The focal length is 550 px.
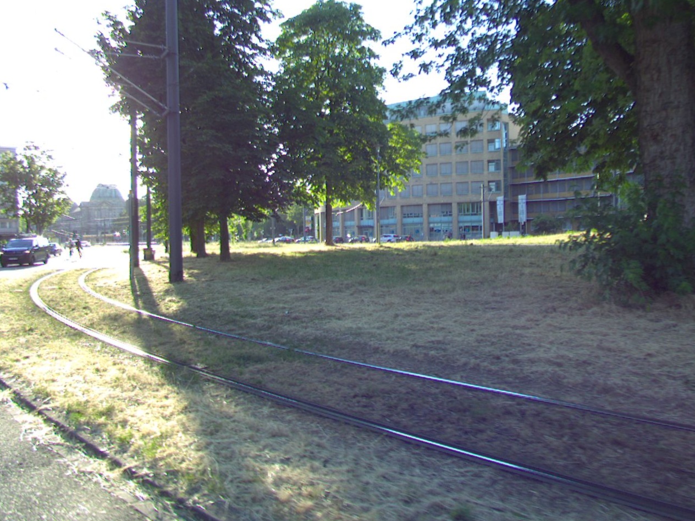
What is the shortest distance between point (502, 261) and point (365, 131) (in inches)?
743

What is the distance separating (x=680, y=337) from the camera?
6.33 m

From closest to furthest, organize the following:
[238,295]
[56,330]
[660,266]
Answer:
[660,266]
[56,330]
[238,295]

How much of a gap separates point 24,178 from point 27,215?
469cm

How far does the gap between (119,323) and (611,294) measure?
8623mm

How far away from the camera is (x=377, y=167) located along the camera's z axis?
102 ft

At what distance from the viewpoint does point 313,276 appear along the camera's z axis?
1567 cm

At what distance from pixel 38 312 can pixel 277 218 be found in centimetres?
1107

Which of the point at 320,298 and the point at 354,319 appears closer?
the point at 354,319

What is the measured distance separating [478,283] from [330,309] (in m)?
3.63

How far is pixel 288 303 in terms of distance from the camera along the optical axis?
11.1m

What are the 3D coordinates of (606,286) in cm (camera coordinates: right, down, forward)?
(409, 39, 861)

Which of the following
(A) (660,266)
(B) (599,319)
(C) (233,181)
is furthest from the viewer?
(C) (233,181)

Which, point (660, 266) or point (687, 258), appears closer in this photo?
point (687, 258)

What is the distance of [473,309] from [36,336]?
705 cm

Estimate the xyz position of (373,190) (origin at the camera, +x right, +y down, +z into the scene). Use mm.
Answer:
(1570, -4169, 33230)

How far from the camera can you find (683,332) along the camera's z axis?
6412mm

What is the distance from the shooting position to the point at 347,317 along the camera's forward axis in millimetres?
9196

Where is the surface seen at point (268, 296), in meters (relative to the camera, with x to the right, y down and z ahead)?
(-1.72, 0.75, 11.99)

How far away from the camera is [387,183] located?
3549cm

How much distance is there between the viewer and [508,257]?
17.1 metres

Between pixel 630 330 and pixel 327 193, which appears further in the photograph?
pixel 327 193

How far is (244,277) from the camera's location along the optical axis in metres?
16.6
